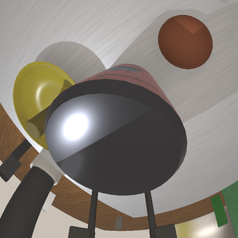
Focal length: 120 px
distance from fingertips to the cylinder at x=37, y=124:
97 mm
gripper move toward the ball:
49 mm to the right / 112 mm up / 13 mm forward
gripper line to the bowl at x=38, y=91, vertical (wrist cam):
50 mm up
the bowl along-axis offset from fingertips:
83 mm
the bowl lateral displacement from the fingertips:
127 mm to the left
